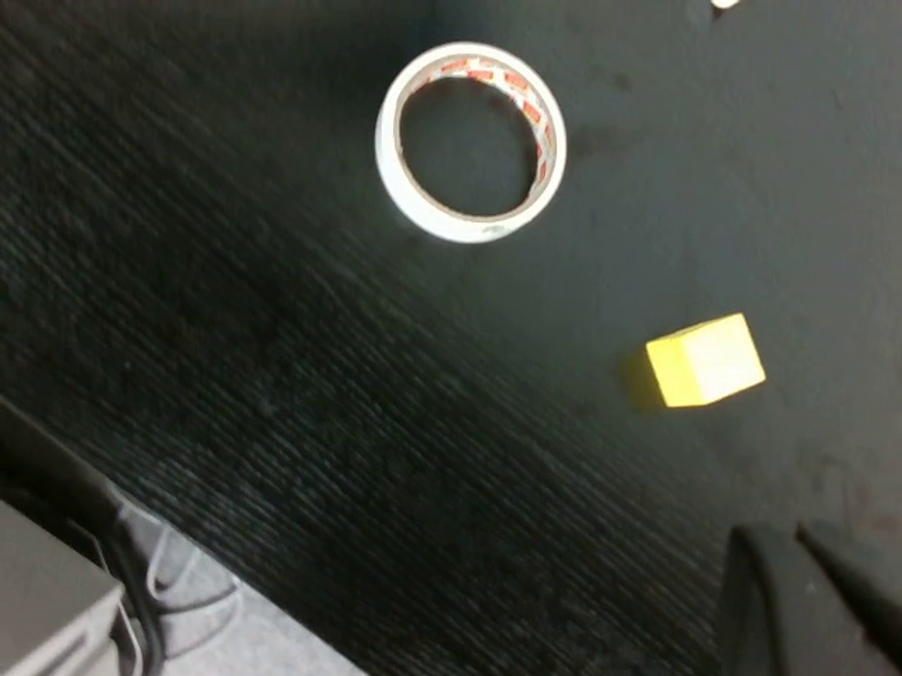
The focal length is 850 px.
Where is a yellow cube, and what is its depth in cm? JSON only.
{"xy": [703, 359], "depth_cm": 41.7}
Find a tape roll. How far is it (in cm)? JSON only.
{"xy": [471, 140], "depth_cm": 43.2}
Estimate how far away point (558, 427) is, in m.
0.434
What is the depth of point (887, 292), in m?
0.499
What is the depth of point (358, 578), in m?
0.399
